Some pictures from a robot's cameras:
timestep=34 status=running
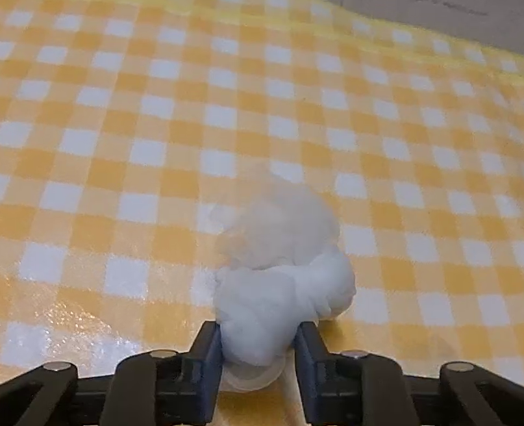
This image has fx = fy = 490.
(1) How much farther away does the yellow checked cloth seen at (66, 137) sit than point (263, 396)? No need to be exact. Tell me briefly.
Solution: Around 0.06 meters, I think.
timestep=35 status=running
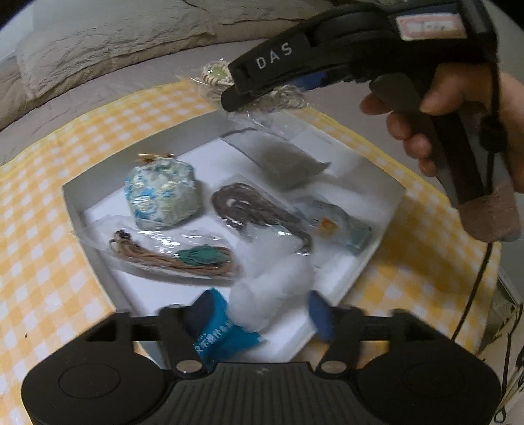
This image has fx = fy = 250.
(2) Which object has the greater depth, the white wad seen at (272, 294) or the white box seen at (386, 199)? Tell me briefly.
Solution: The white box is further away.
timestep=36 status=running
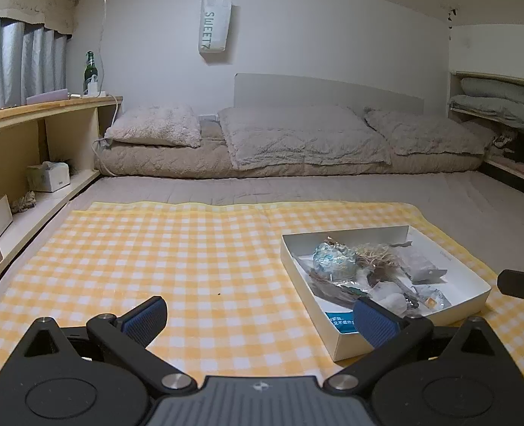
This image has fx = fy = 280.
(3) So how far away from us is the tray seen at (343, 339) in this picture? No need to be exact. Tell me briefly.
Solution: Somewhere near 0.30 meters.
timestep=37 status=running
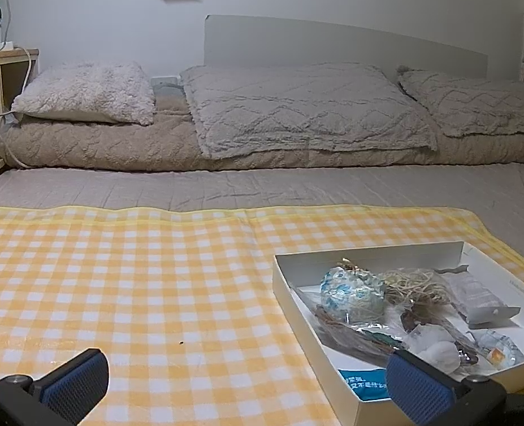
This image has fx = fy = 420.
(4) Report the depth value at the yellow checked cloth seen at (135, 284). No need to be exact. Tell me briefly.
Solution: The depth is 0.54 meters.
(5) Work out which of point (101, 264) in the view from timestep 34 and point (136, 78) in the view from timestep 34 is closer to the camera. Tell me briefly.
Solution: Looks like point (101, 264) in the view from timestep 34.
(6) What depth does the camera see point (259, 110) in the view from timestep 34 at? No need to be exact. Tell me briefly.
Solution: That's 0.30 meters.
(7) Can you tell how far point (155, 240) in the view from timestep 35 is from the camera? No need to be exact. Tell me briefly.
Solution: About 0.22 meters from the camera.
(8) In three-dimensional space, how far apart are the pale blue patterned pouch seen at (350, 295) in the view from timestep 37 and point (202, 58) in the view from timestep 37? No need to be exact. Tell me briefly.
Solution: Roughly 1.10 meters in a straight line.
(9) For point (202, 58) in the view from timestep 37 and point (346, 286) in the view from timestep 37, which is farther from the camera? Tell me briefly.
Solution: Point (202, 58) in the view from timestep 37 sits farther back.
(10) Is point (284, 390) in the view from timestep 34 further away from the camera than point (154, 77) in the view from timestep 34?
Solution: no
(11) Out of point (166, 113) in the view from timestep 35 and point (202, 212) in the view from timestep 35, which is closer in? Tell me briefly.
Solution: It looks like point (202, 212) in the view from timestep 35 is nearer.
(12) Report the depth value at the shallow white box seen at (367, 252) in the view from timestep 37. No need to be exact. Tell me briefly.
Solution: 0.57 meters or so.
